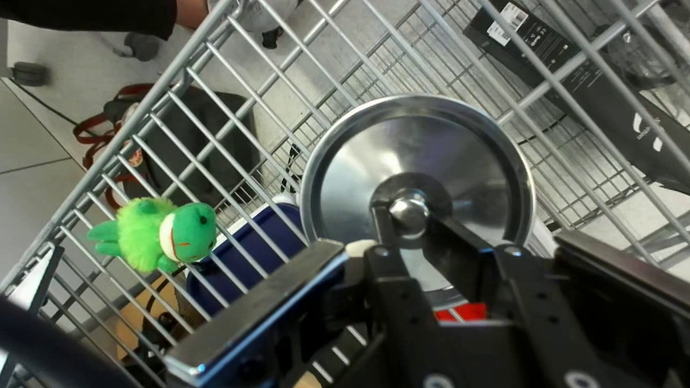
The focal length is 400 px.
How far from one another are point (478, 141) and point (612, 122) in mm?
569

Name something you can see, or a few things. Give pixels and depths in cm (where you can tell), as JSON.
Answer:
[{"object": "wire shelf", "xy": [144, 110]}, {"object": "lid", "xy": [426, 157], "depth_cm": 18.0}]

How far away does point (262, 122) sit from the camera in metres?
1.009

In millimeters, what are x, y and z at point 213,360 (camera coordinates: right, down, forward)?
(-26, 33, 79)

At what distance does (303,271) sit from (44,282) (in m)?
0.255

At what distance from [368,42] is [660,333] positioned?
0.889 metres

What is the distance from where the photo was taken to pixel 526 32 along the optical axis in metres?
0.595

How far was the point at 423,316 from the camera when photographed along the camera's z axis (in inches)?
3.60

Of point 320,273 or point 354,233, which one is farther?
point 354,233

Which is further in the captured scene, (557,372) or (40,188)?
(40,188)

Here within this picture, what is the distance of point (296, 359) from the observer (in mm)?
97

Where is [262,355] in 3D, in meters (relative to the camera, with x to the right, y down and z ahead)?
(-0.018, 0.035, 0.087)

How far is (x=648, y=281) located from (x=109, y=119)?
3.487 feet

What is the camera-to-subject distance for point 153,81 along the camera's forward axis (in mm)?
938

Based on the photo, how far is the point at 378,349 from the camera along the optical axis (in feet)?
0.295

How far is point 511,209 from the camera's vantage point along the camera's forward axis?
18.3cm

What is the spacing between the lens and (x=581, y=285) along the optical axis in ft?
0.363

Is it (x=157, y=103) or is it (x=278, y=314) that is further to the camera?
(x=157, y=103)
